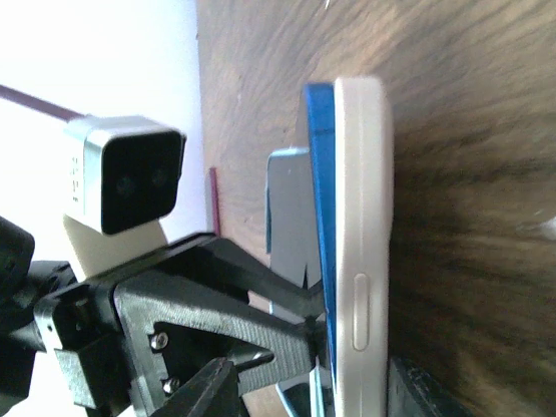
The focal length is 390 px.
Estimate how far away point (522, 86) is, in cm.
8.3
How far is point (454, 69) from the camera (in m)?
0.102
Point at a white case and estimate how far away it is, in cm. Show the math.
Location: (362, 107)
Edge pixels: (337, 279), (388, 279)
Apparent size = 388 − 337 = 51 px
True size ≈ 1.1 cm
Depth = focal length × true size / apparent size = 390 × 1.1 / 51 = 8.4 cm
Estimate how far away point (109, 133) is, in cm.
14.3
